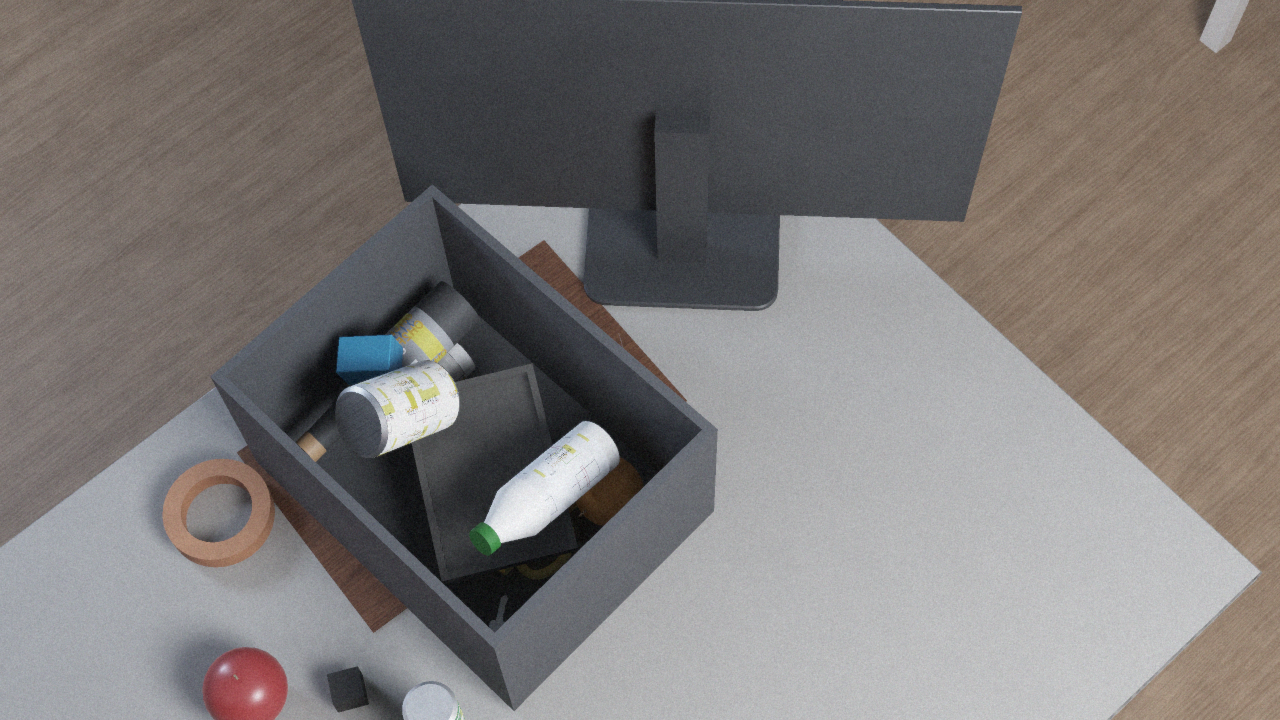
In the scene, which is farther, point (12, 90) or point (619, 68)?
point (12, 90)

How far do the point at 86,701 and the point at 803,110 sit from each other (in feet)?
3.12

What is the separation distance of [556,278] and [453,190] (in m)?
0.16

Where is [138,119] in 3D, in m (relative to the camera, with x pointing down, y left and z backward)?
(-0.381, 0.794, -2.918)

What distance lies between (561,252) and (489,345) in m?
0.14

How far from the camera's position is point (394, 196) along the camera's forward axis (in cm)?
284.7

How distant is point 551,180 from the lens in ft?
6.54

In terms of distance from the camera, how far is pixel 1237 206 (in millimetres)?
2809

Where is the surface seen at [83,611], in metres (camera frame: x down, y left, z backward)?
(0.264, 0.585, -1.937)

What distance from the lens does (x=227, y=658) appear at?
1.84 metres

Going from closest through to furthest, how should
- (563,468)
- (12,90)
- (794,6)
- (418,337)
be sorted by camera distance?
1. (794,6)
2. (563,468)
3. (418,337)
4. (12,90)

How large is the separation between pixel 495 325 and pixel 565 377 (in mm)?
116

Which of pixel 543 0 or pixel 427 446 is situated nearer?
pixel 543 0

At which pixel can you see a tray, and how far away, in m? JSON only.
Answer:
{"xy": [482, 465], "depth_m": 1.903}

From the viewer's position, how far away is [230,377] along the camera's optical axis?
1815 mm

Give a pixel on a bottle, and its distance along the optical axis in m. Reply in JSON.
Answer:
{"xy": [547, 487], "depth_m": 1.788}

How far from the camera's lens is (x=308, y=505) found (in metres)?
1.94

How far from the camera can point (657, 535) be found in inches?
73.12

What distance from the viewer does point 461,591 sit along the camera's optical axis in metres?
1.93
